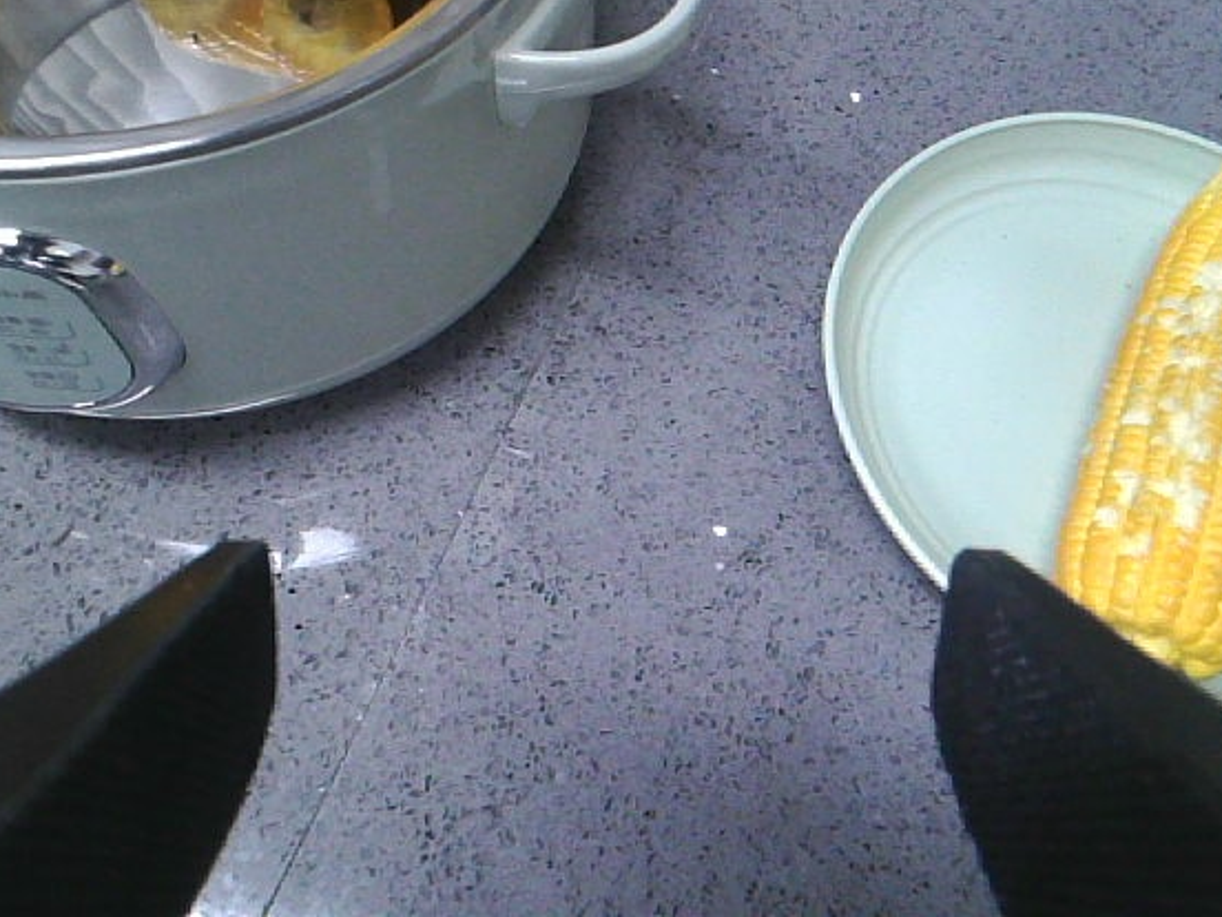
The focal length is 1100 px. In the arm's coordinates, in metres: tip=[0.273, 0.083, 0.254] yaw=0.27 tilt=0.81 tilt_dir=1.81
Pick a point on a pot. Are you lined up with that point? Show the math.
Pot: at (162, 231)
Spot straight below the gripper: (575, 774)
Offset right in the image ≈ -0.093 m
Offset up in the image ≈ 0.097 m
Image right, in the arm's axes = (cos(yaw), sin(yaw)) = (cos(0.27), sin(0.27)) = (0.964, 0.267)
Image up, in the arm's axes = (-sin(yaw), cos(yaw)) = (-0.267, 0.964)
Move = offset right * image right + offset up * image up = -0.093 * (0.964, 0.267) + 0.097 * (-0.267, 0.964) = (-0.116, 0.069) m
New position = tip + move = (0.273, 0.083) + (-0.116, 0.069) = (0.157, 0.152) m
Distance to move = sqrt((-0.116)^2 + 0.069^2) = 0.135 m
Lined up (within 0.02 m)? 0.135 >= 0.02, so no
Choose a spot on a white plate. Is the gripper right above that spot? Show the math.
White plate: at (988, 269)
Spot straight below the gripper: (575, 774)
Offset right in the image ≈ 0.134 m
Offset up in the image ≈ 0.162 m
Image right, in the arm's axes = (cos(yaw), sin(yaw)) = (cos(0.27), sin(0.27)) = (0.964, 0.267)
Image up, in the arm's axes = (-sin(yaw), cos(yaw)) = (-0.267, 0.964)
Move = offset right * image right + offset up * image up = 0.134 * (0.964, 0.267) + 0.162 * (-0.267, 0.964) = (0.086, 0.192) m
New position = tip + move = (0.273, 0.083) + (0.086, 0.192) = (0.359, 0.275) m
Distance to move = sqrt(0.086^2 + 0.192^2) = 0.210 m
Lined up (within 0.02 m)? 0.210 >= 0.02, so no
